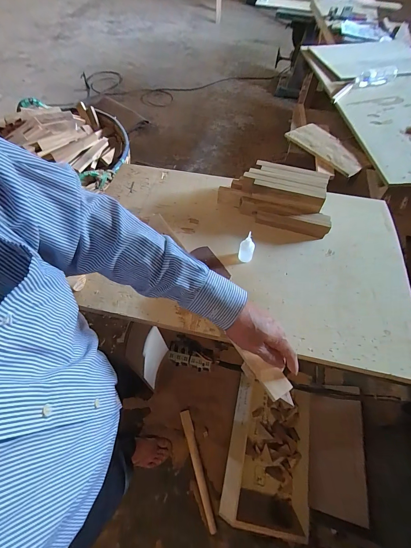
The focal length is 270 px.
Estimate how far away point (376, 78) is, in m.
1.269
